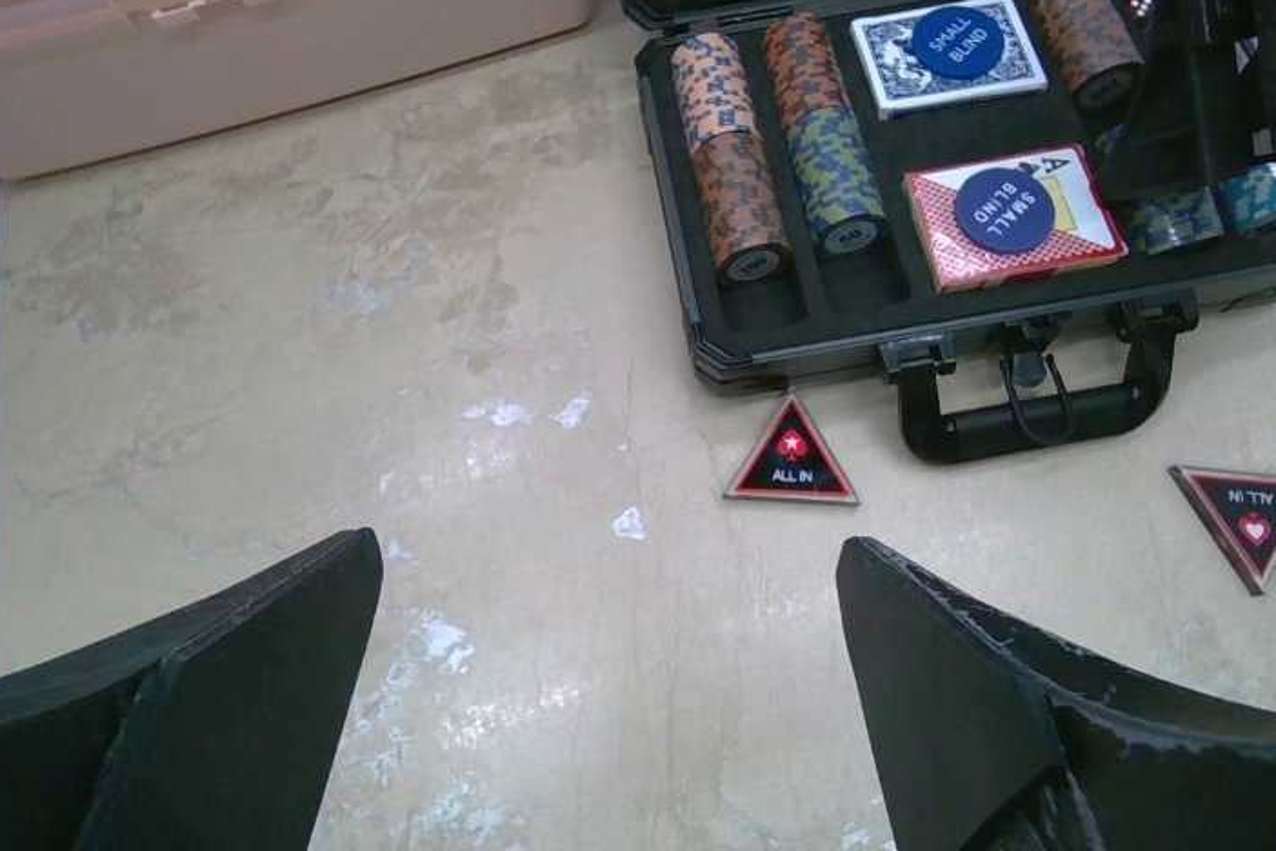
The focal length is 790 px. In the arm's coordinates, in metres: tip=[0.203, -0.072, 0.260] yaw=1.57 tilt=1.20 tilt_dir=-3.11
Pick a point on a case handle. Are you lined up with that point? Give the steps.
Case handle: at (1076, 415)
Where the gripper would land, going straight down: (667, 652)
Gap right in the image ≈ 0.206 m
Gap up in the image ≈ 0.112 m
Image right, in the arm's axes = (cos(yaw), sin(yaw)) = (cos(1.57), sin(1.57)) = (0.001, 1.000)
Image up, in the arm's axes = (-sin(yaw), cos(yaw)) = (-1.000, 0.001)
Move = gap right × image right + gap up × image up = 0.206 × (0.001, 1.000) + 0.112 × (-1.000, 0.001) = (-0.112, 0.206) m
New position = tip + move = (0.203, -0.072) + (-0.112, 0.206) = (0.091, 0.134) m
Length of the move = √((-0.112)² + 0.206²) = 0.234 m
Lined up (within 0.02 m)? 0.234 ≥ 0.02, so no
